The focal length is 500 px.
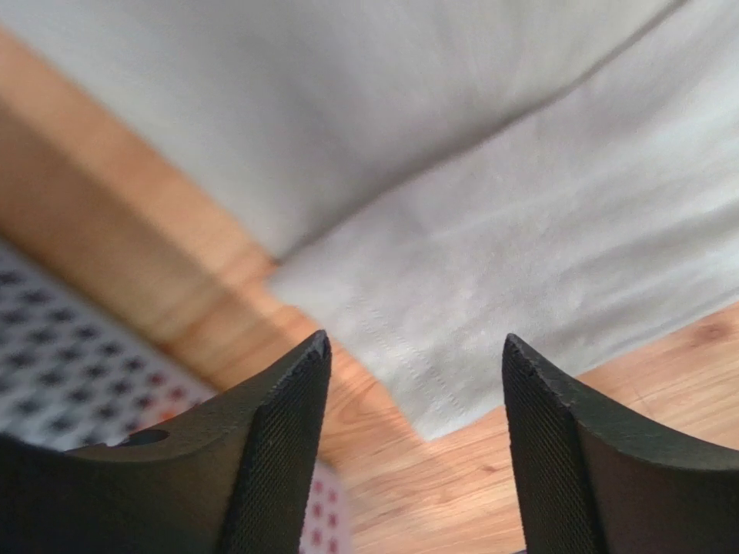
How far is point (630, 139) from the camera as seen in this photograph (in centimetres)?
15.5

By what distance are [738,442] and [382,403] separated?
0.594 ft

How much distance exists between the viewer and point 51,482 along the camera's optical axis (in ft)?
0.143

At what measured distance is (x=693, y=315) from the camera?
0.626 feet

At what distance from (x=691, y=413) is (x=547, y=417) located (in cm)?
18.1

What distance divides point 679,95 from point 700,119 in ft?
0.038

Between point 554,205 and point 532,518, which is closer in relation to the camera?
point 532,518

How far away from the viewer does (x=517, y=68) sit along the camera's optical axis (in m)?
0.147

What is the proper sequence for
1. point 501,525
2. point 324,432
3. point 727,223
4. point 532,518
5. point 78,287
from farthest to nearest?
point 501,525
point 324,432
point 78,287
point 727,223
point 532,518

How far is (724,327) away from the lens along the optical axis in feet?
0.633

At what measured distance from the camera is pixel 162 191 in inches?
7.38

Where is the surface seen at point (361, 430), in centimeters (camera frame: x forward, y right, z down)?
(25.5, -0.4, 7.8)

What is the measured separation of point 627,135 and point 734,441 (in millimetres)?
181

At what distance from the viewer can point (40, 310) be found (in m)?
0.190

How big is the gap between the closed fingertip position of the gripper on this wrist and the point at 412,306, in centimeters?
5.7

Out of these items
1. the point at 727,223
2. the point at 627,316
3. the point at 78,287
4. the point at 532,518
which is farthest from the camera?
the point at 78,287

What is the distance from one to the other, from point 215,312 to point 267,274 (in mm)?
33

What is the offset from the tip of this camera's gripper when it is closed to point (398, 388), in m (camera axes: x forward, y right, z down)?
(0.086, 0.000, 0.032)

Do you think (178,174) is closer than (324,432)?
Yes

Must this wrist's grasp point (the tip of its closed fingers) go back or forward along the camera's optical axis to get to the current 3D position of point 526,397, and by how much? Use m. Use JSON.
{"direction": "back", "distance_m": 0.037}

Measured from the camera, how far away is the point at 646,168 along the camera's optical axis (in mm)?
159

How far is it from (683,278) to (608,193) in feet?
0.166

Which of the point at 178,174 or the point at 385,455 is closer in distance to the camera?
the point at 178,174

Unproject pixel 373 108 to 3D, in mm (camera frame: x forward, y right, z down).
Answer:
(160, 2, -54)

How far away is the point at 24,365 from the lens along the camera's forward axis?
17.1 cm

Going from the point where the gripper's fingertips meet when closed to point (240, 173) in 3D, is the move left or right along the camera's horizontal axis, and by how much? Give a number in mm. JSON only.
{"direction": "left", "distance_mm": 58}

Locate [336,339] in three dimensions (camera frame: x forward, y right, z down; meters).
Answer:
(0.220, -0.014, 0.027)
